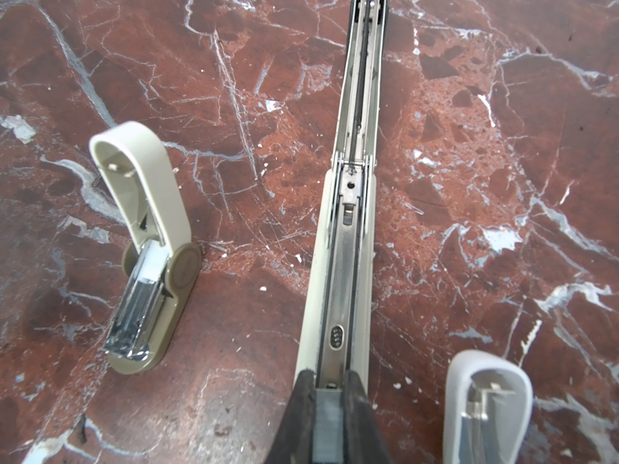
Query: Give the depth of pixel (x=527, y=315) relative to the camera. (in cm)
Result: 13.4
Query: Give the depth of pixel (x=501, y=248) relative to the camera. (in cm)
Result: 14.7
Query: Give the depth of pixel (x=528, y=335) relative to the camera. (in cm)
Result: 13.1
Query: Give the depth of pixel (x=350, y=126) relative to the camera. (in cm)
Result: 15.2
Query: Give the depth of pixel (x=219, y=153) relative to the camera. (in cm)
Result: 18.3
